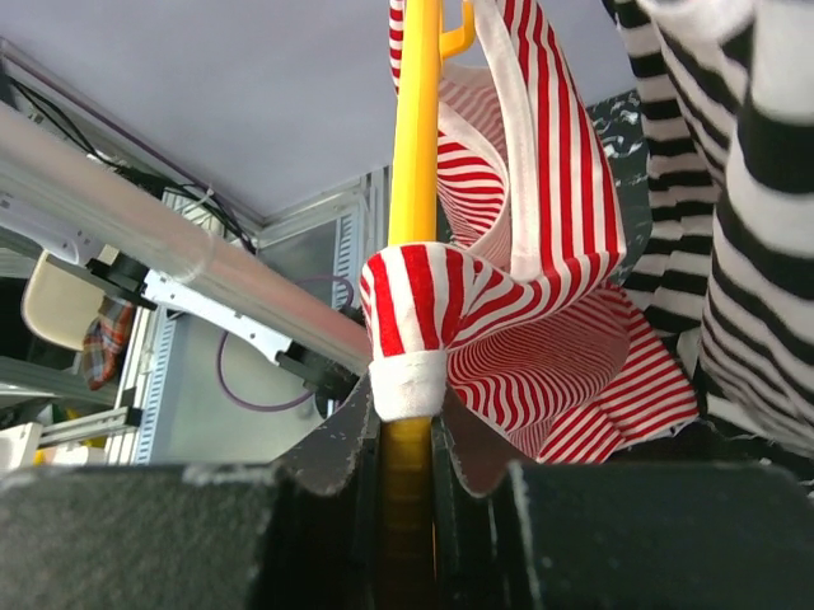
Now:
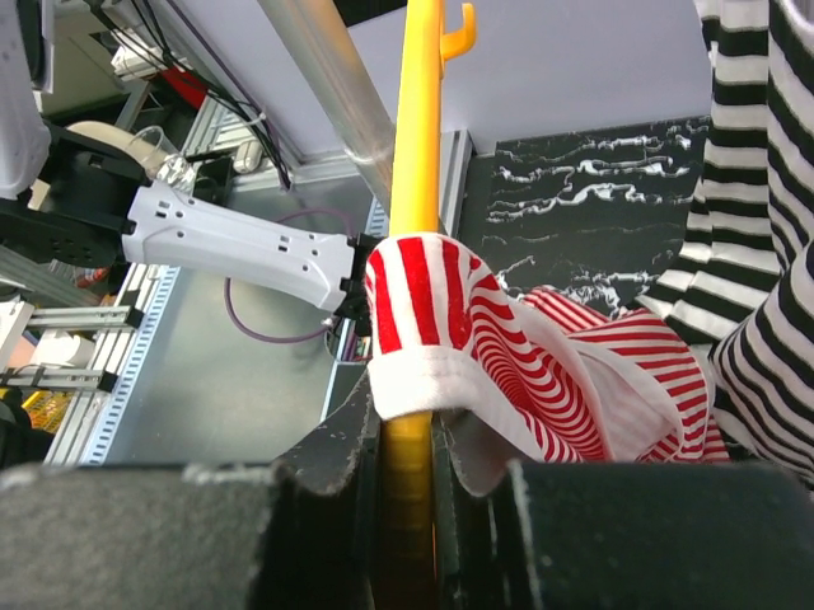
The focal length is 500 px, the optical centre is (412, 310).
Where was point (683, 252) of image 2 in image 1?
[654, 233]
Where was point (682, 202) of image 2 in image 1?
[640, 182]
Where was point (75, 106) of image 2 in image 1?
hidden
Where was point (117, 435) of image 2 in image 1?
hidden
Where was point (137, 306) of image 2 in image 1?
[136, 405]
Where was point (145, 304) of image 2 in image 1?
[142, 401]
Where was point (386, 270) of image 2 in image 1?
moved
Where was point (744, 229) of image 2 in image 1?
[707, 198]
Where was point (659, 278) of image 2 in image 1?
[634, 267]
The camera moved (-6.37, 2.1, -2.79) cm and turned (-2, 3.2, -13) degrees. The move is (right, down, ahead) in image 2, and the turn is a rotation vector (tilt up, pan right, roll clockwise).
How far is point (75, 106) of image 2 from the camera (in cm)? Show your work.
In image 1: hidden, so can't triangulate
Estimated depth ≈ 270.6 cm
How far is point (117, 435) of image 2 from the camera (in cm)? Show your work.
In image 1: hidden, so can't triangulate
Estimated depth ≈ 69.9 cm
